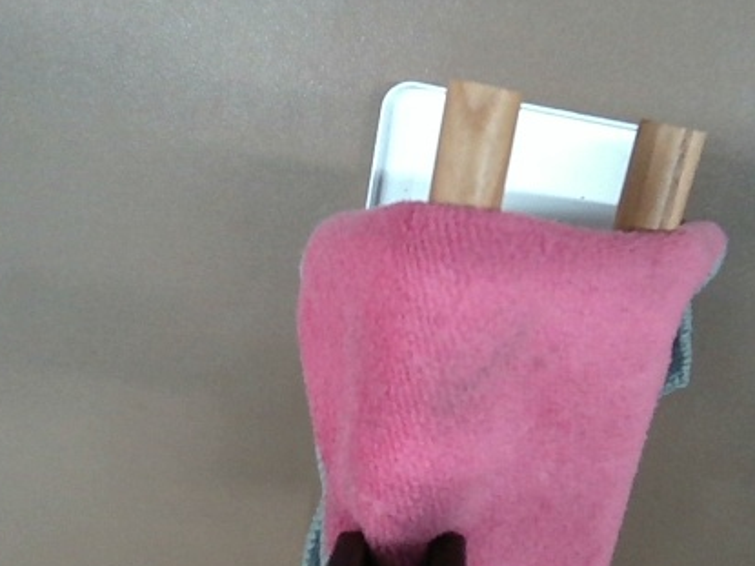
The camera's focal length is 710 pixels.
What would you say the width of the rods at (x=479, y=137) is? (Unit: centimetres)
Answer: 1.4 cm
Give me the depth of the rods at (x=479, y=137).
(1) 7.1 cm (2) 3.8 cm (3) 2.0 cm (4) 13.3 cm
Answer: 4
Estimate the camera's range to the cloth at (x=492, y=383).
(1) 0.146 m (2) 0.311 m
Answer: 1
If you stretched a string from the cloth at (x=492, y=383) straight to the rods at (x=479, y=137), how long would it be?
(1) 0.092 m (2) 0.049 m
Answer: 2
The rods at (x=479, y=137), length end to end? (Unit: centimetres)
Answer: 2.3 cm
